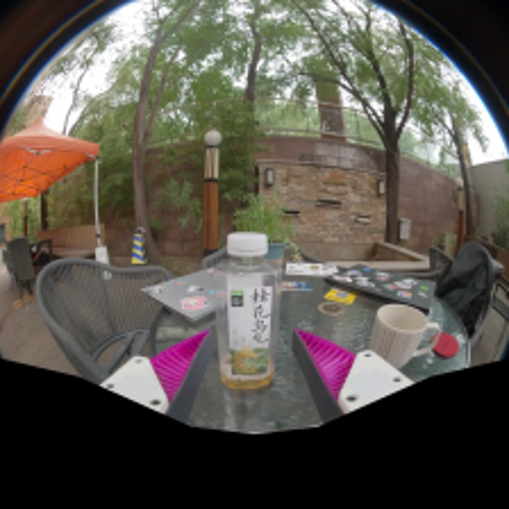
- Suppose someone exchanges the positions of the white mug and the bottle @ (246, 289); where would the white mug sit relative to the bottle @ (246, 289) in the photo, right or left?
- Left
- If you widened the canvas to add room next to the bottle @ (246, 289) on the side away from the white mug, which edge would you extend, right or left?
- Left
